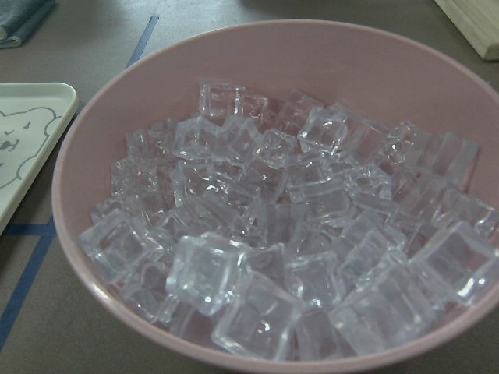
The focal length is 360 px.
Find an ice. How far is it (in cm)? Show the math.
Location: (255, 325)
Edges: (230, 304), (289, 336)
Size in the image = sqrt((289 - 230)^2 + (336 - 304)^2) = 67 px
Real size ≈ 2.4 cm
Distance = focal length * real size / size in the image = 360 * 2.4 / 67 = 12.9 cm
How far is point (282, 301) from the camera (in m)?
0.13
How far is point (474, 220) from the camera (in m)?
0.15
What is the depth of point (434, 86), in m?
0.20
